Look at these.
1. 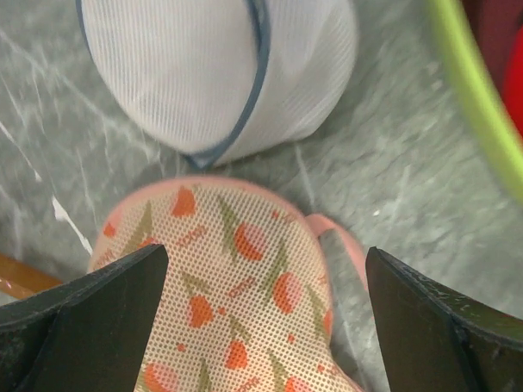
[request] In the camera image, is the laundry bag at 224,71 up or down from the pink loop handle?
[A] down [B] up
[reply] [B]
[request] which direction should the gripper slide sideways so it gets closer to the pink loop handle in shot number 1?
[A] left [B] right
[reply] [B]
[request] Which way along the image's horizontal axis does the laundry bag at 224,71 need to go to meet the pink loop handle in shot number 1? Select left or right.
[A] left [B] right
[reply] [B]
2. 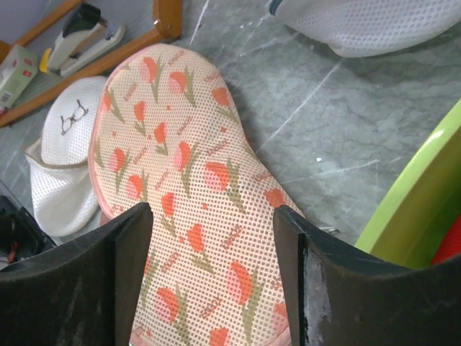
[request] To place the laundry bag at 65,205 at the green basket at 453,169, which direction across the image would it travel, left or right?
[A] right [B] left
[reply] [A]
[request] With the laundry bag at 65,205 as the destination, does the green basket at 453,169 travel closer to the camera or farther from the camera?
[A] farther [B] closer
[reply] [A]
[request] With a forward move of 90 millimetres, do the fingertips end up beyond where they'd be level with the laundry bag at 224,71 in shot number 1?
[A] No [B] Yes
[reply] [A]
